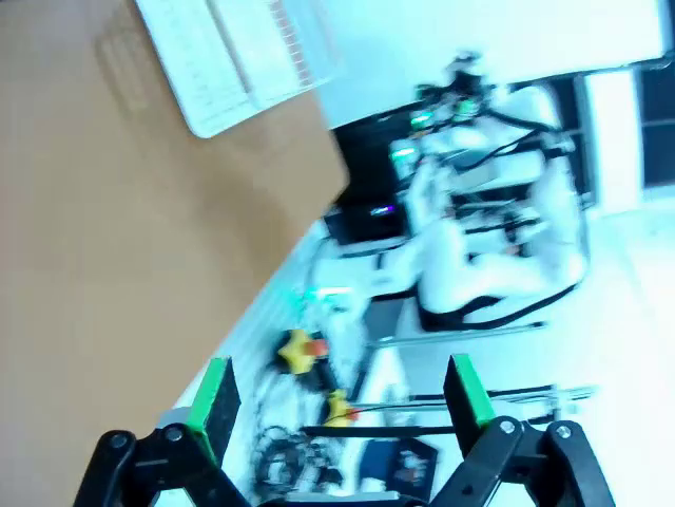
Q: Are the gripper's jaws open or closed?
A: The gripper's jaws are open.
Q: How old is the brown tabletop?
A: Can't tell from the photo.
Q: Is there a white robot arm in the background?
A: Yes, there is.
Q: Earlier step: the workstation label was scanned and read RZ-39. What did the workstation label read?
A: It read RZ-39.
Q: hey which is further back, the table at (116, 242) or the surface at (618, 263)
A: The surface at (618, 263)
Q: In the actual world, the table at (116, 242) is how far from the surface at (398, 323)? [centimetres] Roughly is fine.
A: 270 cm
